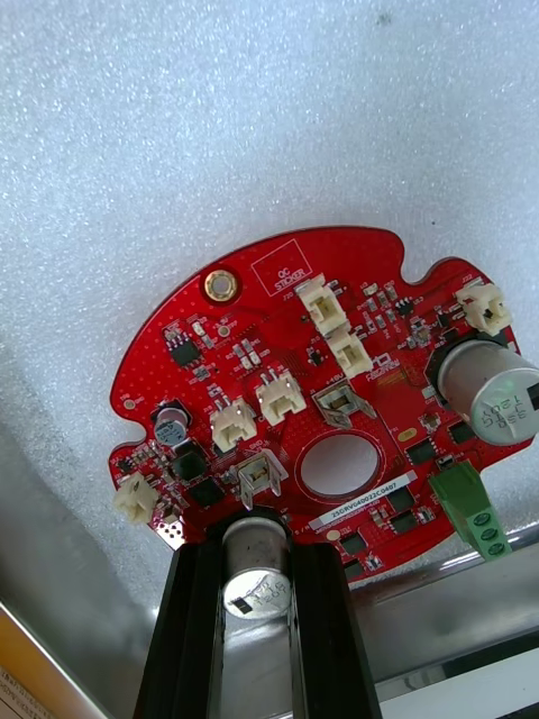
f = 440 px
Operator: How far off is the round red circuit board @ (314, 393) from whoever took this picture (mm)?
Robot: Roughly 105 millimetres
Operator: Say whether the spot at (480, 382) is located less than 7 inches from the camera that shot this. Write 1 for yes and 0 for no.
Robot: 1
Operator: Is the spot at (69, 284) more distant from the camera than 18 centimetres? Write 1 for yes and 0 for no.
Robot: 0
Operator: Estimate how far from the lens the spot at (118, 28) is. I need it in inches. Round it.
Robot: Roughly 3 inches
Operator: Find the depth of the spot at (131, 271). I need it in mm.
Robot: Roughly 93 millimetres
